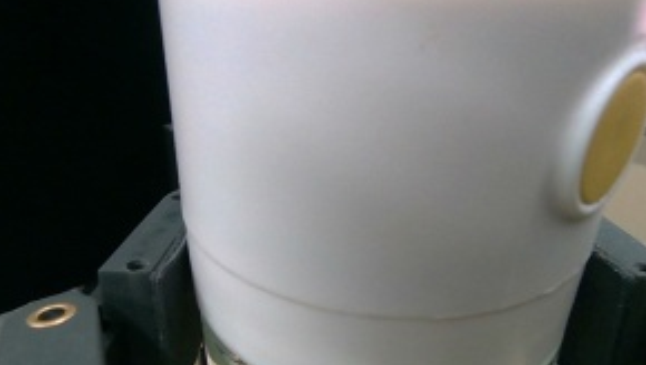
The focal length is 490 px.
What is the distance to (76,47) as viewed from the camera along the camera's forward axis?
121.3 centimetres

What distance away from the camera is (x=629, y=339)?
7.1 centimetres

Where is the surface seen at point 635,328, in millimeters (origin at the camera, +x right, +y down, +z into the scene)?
(46, 21, 70)

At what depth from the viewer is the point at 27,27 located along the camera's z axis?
3.707ft

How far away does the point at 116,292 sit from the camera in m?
0.069

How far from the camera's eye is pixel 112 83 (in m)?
1.295

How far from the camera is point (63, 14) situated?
1.169 meters

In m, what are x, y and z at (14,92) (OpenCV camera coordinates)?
(-0.744, -0.217, 1.155)

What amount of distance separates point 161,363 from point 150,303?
10 mm

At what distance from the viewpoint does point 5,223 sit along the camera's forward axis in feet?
3.978

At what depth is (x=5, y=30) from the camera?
1103 mm

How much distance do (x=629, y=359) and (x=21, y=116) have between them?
137.1cm

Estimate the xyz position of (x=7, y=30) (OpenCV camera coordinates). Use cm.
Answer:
(-72.8, -35.2, 110.5)

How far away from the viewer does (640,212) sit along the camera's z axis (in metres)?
1.425

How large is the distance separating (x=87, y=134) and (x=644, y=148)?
1.542m
